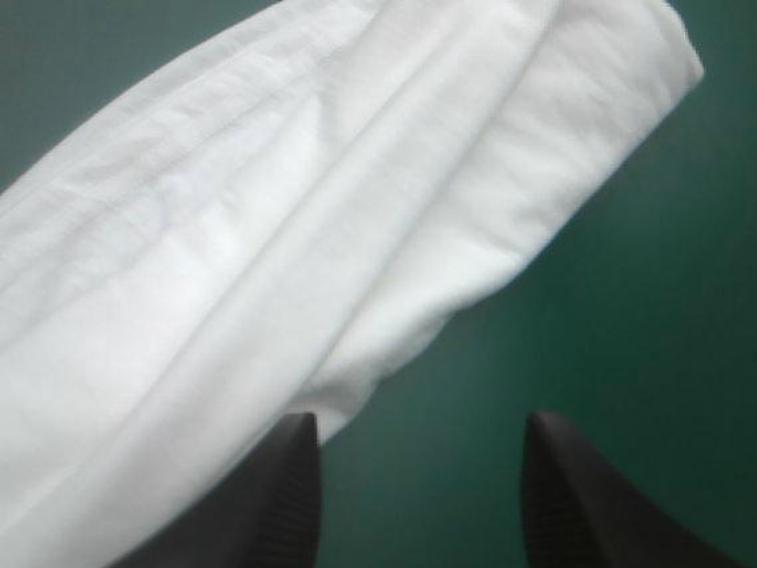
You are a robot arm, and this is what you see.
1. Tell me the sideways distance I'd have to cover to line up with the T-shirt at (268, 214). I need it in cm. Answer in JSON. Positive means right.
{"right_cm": -5.8}
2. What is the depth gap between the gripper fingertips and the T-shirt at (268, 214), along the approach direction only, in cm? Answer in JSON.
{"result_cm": 14.2}
